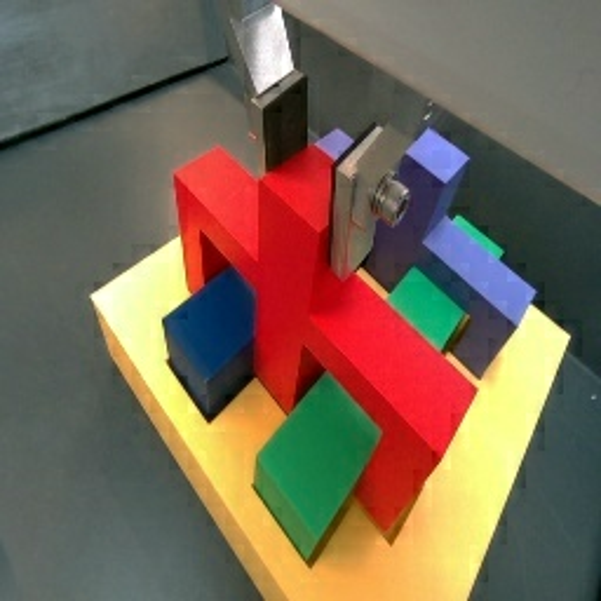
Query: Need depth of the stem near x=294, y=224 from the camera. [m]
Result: 0.13 m.
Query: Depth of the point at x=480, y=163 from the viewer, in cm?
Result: 33 cm.
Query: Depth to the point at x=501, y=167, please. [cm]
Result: 32 cm.
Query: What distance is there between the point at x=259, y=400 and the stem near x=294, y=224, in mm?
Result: 97 mm.
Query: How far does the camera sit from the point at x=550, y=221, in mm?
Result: 304 mm.
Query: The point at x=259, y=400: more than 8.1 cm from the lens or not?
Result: Yes.
